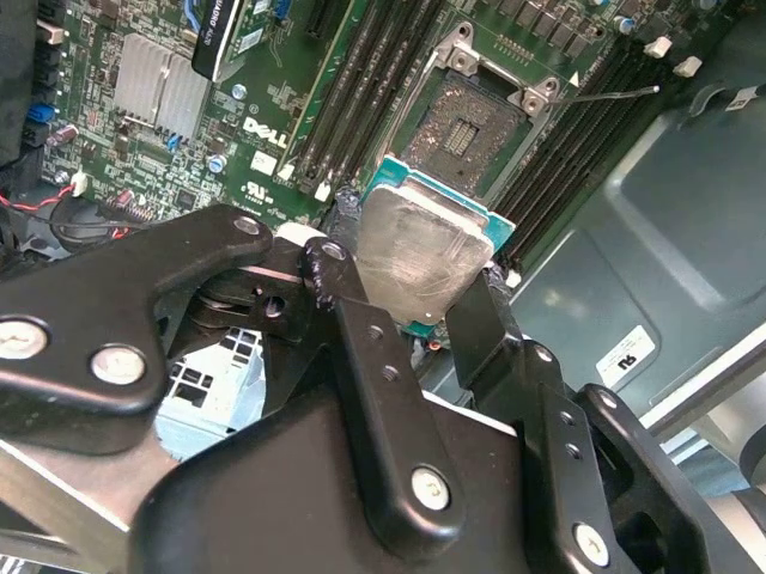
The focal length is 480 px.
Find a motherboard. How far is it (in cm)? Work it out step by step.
Location: (265, 107)
Endpoints: (37, 119), (649, 119)
Size in the image = 649 - 37 = 612 px
Real size ≈ 34.3 cm
Distance from the camera = focal length * real size / size in the image = 480 * 34.3 / 612 = 26.9 cm
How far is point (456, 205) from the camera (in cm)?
13.8
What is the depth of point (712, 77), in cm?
24.0
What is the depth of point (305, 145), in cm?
27.0
